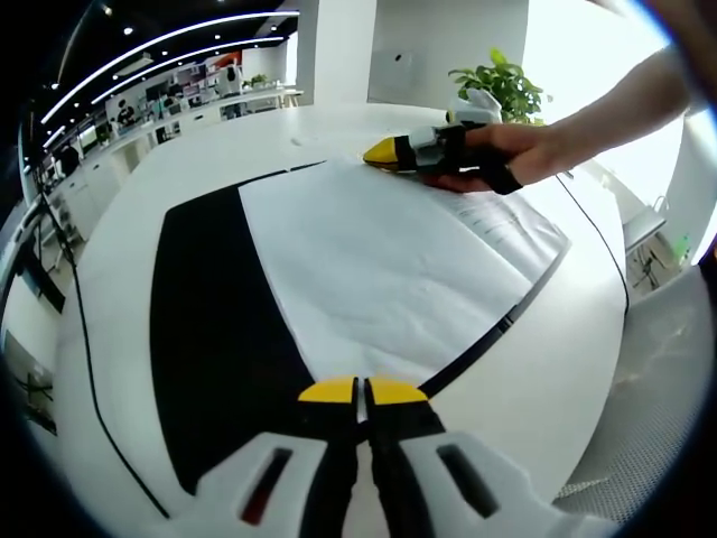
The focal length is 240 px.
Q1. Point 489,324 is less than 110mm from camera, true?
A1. no

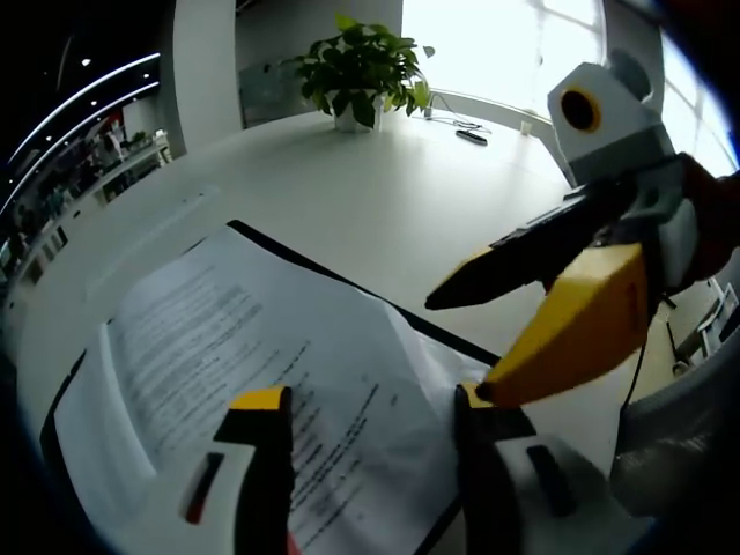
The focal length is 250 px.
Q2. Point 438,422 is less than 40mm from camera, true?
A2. no

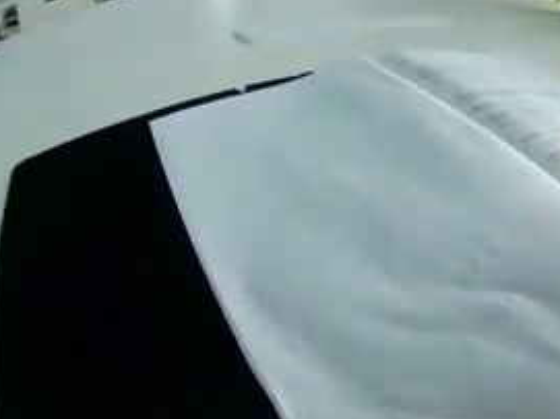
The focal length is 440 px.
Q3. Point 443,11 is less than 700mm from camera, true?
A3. yes

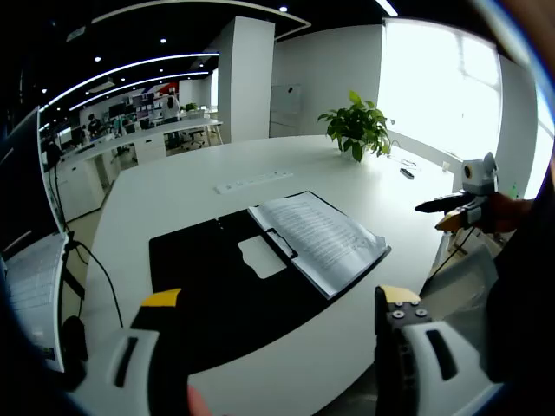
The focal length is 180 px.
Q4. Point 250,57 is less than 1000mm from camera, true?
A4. no

